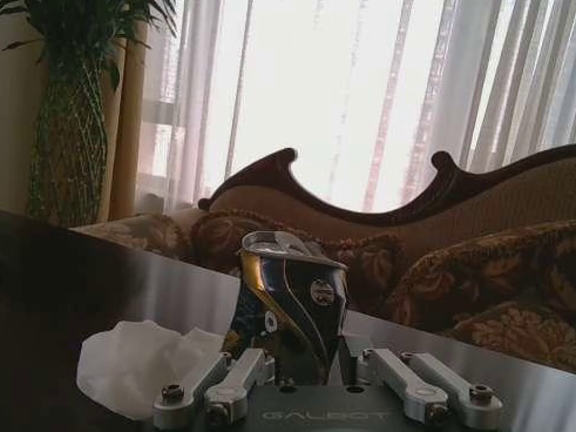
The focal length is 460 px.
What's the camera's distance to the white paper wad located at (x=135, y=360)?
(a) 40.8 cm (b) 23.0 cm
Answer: b
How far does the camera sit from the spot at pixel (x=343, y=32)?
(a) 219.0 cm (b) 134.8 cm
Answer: a
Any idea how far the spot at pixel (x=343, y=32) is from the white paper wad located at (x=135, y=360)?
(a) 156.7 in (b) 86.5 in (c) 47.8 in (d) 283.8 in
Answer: b
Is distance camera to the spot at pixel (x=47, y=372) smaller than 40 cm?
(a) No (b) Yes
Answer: b
